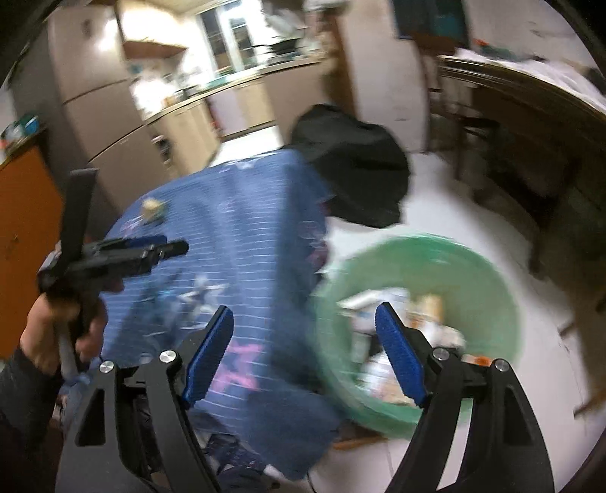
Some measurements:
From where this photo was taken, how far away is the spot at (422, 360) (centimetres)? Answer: Approximately 7.3 cm
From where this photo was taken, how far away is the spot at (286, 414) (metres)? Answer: Approximately 0.213 m
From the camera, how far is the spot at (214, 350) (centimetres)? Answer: Approximately 9.2 cm
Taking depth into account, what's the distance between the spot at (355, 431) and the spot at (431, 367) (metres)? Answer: Approximately 0.399 m
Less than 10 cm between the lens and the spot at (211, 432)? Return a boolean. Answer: False
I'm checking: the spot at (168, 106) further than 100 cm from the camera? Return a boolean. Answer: True
